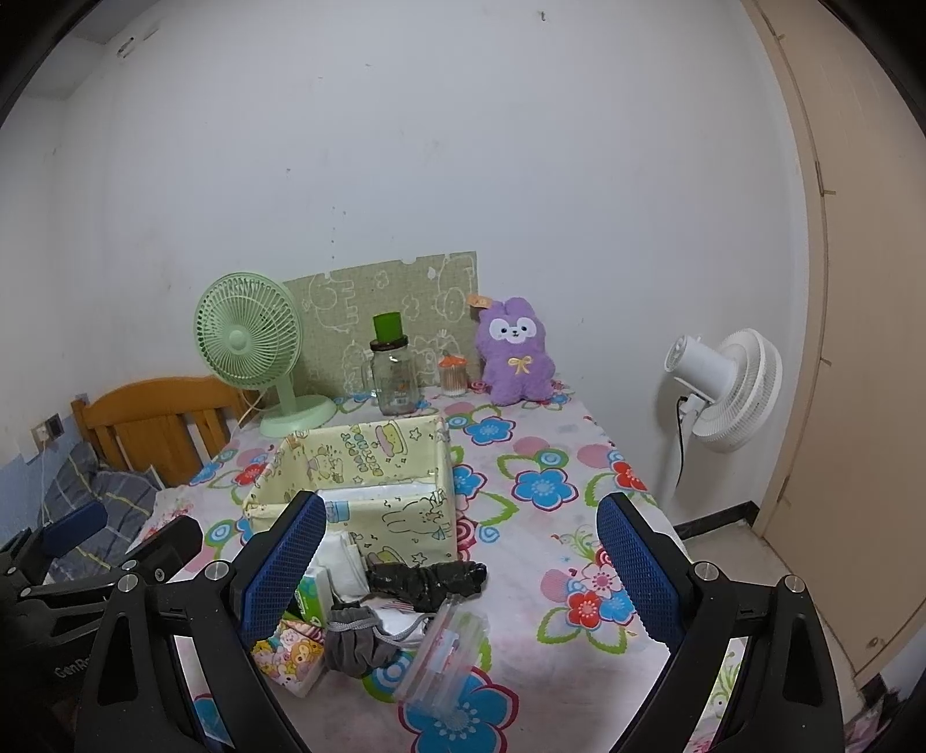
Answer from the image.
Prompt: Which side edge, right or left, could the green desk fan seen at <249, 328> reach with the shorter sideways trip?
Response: Left

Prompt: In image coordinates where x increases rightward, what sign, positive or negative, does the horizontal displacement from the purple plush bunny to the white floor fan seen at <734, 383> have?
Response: Positive

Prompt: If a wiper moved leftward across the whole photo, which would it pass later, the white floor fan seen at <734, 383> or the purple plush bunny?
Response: The purple plush bunny

